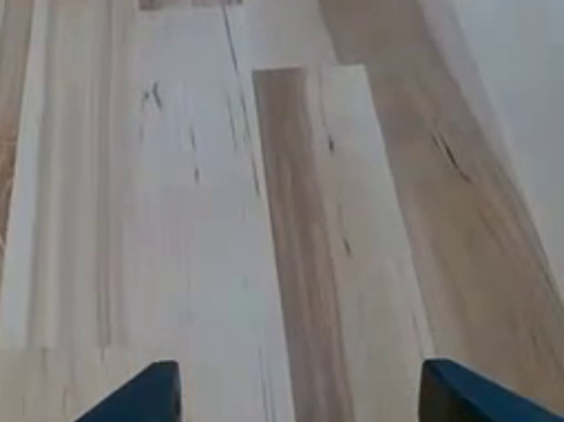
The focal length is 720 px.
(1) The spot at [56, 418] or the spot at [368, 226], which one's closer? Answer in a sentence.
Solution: Between the spot at [368, 226] and the spot at [56, 418], the one closer to the camera is the spot at [56, 418].
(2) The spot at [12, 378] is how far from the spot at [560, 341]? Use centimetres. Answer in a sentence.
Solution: The distance separating the spot at [560, 341] and the spot at [12, 378] is roughly 16.2cm.
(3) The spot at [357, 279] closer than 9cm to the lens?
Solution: No.
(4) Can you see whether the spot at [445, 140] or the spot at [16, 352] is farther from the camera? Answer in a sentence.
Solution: Between the spot at [445, 140] and the spot at [16, 352], the one lying at greater depth is the spot at [445, 140].
